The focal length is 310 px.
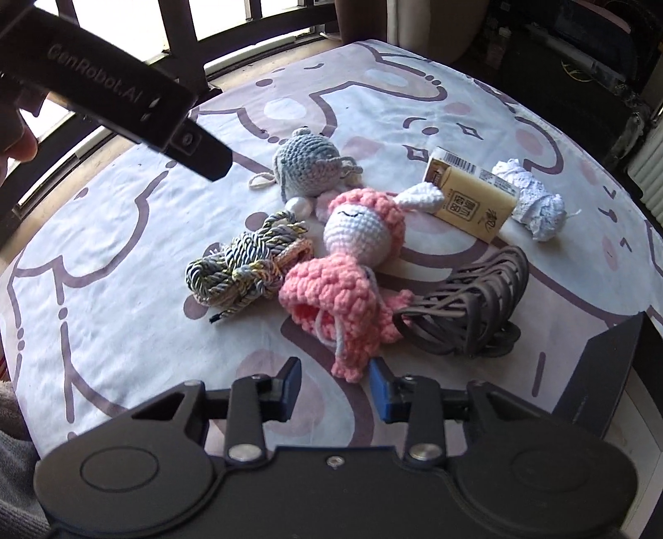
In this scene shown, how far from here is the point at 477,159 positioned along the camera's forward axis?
0.943ft

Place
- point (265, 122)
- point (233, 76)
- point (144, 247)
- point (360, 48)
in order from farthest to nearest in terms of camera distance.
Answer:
point (233, 76), point (360, 48), point (265, 122), point (144, 247)

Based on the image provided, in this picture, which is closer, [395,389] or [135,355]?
[395,389]

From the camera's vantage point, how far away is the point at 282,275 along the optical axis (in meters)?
0.19

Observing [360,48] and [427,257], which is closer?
[427,257]

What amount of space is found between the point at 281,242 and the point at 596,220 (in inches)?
14.22

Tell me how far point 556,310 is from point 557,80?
25.30 inches

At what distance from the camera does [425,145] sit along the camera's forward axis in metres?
0.29

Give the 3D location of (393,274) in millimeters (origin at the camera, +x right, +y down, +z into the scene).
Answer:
(41, -10, 223)

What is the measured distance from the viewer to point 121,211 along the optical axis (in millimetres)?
251

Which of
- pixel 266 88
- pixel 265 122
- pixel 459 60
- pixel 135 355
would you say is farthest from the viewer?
pixel 459 60

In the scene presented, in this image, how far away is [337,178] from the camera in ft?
0.76

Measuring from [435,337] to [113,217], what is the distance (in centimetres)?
31.1

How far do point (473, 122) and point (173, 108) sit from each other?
0.37m

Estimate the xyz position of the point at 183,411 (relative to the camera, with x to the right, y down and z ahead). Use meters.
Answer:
(-0.041, 0.033, 0.069)

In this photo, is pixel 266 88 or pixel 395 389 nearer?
pixel 395 389

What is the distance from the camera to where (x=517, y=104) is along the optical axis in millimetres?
346

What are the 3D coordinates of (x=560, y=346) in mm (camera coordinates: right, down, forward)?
(182, 48, 200)

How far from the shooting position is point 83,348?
188 mm

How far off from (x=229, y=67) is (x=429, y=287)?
23.61 inches

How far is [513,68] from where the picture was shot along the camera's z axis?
1.678 ft

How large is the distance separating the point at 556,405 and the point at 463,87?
16.82 inches

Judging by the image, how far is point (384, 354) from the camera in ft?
0.65
